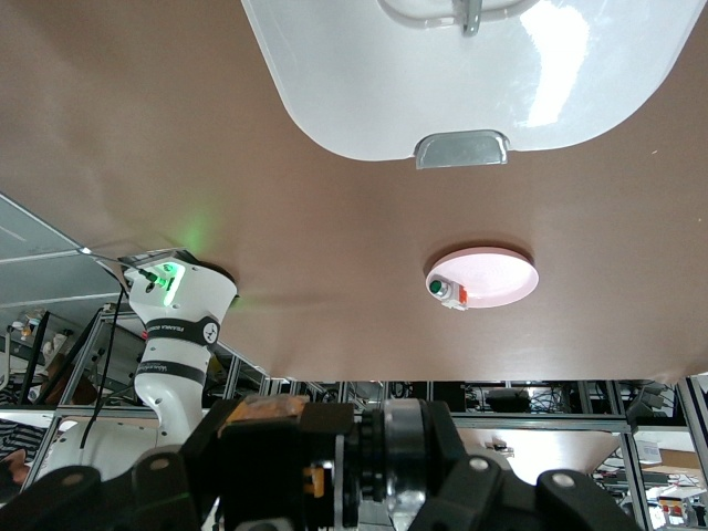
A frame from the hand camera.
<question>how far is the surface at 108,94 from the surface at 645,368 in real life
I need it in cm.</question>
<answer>122.0 cm.</answer>
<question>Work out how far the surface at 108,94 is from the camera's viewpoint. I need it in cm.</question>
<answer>47.3 cm.</answer>
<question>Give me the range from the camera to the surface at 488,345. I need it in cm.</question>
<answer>100.2 cm.</answer>
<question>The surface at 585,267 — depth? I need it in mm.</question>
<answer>683 mm.</answer>
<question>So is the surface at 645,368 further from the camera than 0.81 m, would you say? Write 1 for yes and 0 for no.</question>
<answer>1</answer>
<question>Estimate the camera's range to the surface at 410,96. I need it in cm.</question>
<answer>27.0 cm.</answer>
